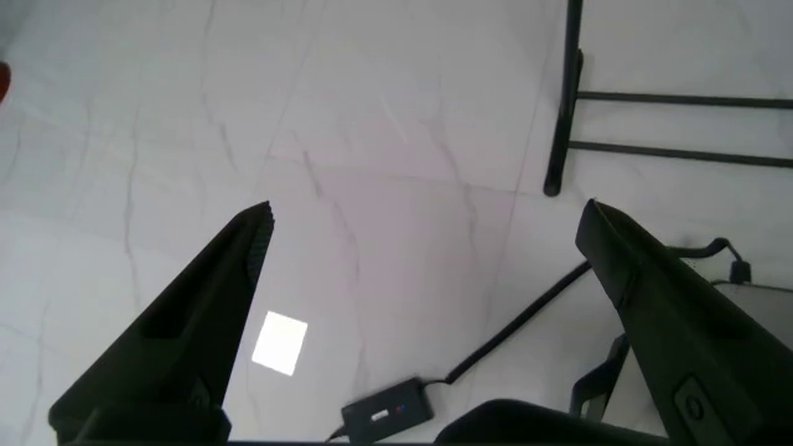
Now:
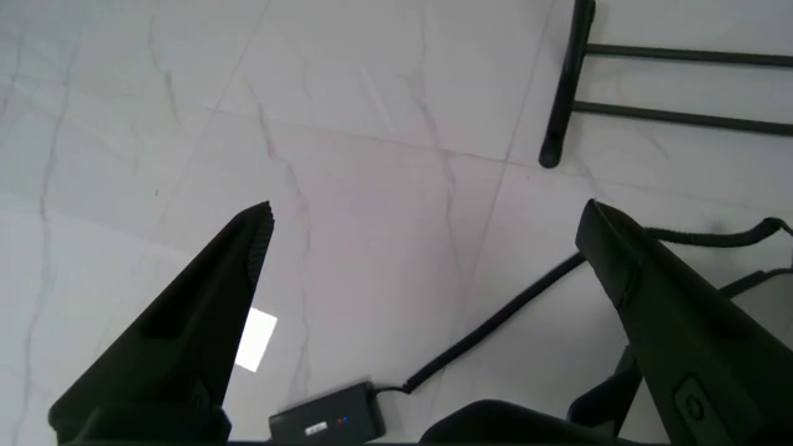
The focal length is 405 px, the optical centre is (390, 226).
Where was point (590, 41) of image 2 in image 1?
[580, 88]
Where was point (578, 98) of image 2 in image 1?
[573, 138]
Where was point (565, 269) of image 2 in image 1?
[573, 276]
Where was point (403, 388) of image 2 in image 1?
[446, 380]
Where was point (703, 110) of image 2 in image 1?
[675, 144]
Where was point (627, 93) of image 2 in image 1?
[613, 131]
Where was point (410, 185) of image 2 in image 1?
[438, 215]
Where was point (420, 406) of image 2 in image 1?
[460, 395]
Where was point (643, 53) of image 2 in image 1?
[625, 97]
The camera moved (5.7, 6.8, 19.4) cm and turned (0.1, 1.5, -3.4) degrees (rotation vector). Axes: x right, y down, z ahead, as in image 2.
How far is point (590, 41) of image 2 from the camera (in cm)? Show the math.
In image 1: (580, 88)
Lens distortion: small
Without the rotation = (580, 88) rotated by (-0.1, -1.5, 3.4) degrees = (575, 101)
Parallax in y = 101 - 41 = 60 px
Pixels from centre = 101 - 226 = -125 px
Depth = (focal length * move down - pixels from centre * move ahead) / parallax = (405 * 6.8 - (-125) * 19.4) / 60 = (2754 - (-2425)) / 60 = 5179 / 60 = 86.3 cm
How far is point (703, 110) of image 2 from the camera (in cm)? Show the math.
In image 1: (675, 144)
Lens distortion: small
Without the rotation = (675, 144) rotated by (-0.1, -1.5, 3.4) degrees = (664, 163)
Parallax in y = 163 - 110 = 53 px
Pixels from centre = 163 - 226 = -63 px
Depth = (focal length * move down - pixels from centre * move ahead) / parallax = (405 * 6.8 - (-63) * 19.4) / 53 = (2754 - (-1222.2)) / 53 = 3976.2 / 53 = 75.0 cm
